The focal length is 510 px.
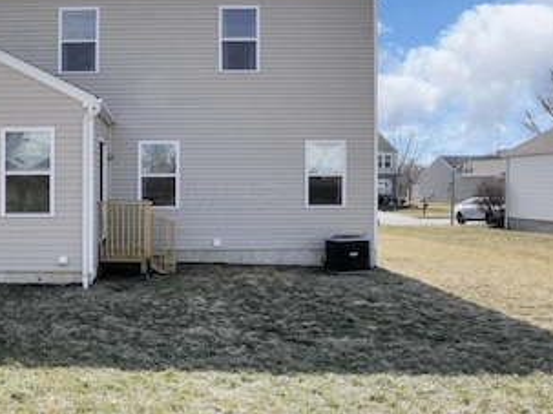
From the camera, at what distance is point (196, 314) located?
7026 millimetres

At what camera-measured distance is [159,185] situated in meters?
10.7

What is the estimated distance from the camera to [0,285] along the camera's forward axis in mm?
7693

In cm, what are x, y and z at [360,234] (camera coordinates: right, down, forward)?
(164, 58, 1163)

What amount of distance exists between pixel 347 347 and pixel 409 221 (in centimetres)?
2456

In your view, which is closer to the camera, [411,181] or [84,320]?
[84,320]

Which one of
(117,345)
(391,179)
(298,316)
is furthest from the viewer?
(391,179)

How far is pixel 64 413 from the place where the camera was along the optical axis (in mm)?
3719

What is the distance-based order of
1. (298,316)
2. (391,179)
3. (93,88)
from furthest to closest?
(391,179) → (93,88) → (298,316)

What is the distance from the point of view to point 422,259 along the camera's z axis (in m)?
13.6

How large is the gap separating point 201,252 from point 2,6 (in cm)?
689

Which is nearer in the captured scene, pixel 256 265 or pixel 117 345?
pixel 117 345

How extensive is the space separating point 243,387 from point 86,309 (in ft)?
10.4

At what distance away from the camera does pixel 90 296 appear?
7.48 metres

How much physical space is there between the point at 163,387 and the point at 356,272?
23.0 ft

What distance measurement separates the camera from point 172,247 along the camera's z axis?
385 inches

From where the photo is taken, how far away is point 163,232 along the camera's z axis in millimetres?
10519

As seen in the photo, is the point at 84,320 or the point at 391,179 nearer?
the point at 84,320

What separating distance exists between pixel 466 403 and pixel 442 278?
639 cm

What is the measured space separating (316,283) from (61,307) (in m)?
4.63

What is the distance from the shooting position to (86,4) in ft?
33.7

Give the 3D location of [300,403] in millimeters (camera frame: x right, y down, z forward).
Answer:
(147, 1616, 4387)

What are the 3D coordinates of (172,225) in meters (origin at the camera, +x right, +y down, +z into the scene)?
(-2.15, 0.38, 10.16)
